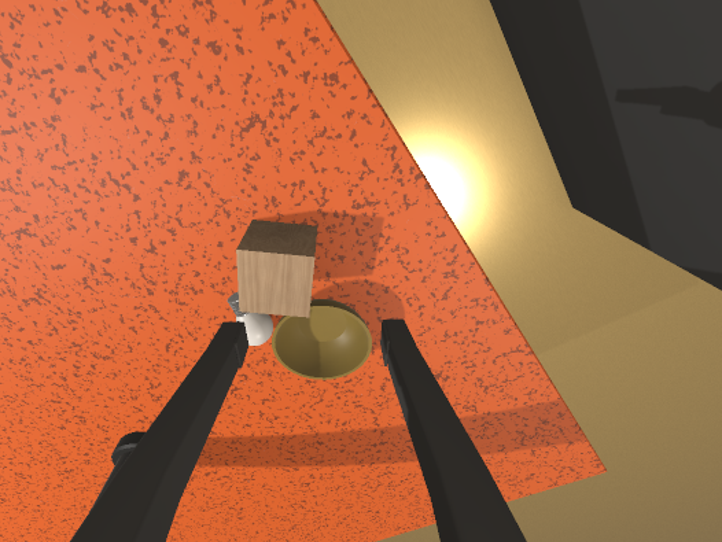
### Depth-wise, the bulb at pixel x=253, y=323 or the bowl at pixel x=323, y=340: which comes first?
the bulb

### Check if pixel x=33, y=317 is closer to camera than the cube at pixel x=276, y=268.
no

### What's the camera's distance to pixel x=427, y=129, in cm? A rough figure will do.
82 cm

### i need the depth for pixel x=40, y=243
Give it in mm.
256 mm

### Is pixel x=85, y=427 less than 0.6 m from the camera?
yes

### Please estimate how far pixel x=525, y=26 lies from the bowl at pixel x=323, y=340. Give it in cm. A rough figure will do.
70 cm

